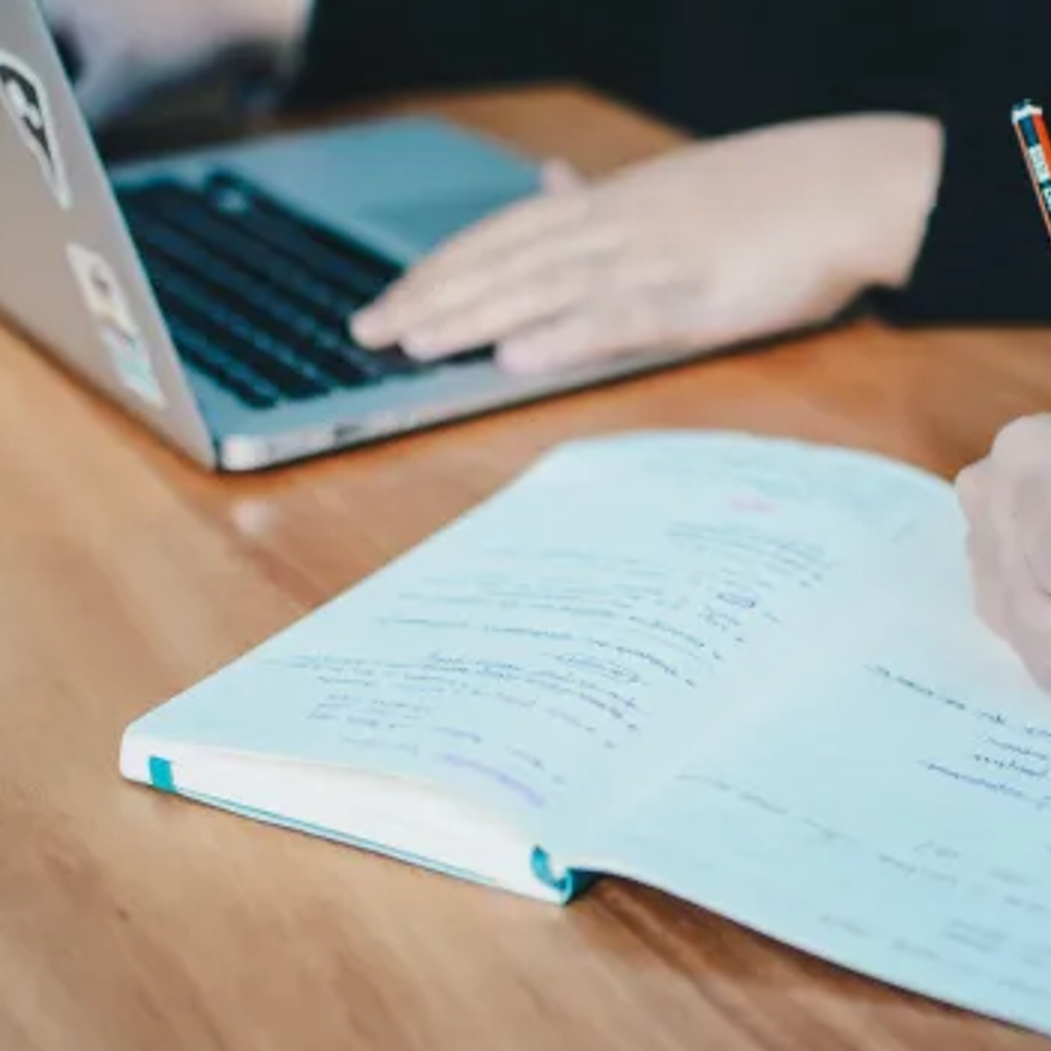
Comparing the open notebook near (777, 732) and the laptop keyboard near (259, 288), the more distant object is the laptop keyboard.
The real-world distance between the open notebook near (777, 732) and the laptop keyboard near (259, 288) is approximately 30.3 centimetres.
